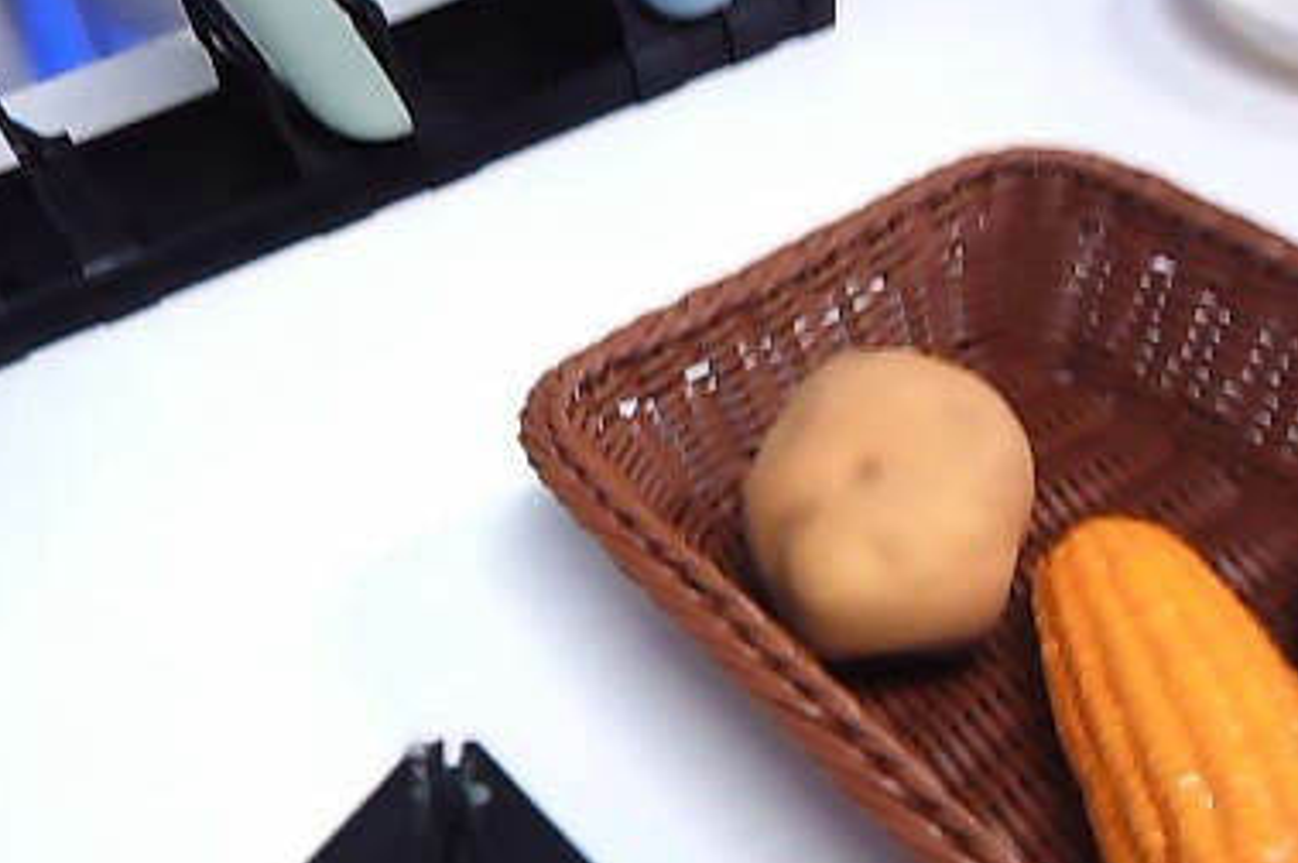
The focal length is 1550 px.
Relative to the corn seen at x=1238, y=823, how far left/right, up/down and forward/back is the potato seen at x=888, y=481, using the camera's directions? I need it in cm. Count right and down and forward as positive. (-4.7, -6.4, 6.5)
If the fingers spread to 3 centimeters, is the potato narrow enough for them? No.
